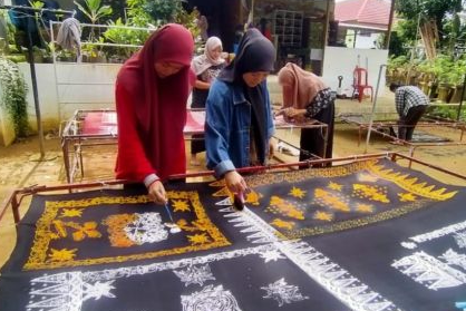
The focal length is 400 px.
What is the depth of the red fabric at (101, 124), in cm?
379.5
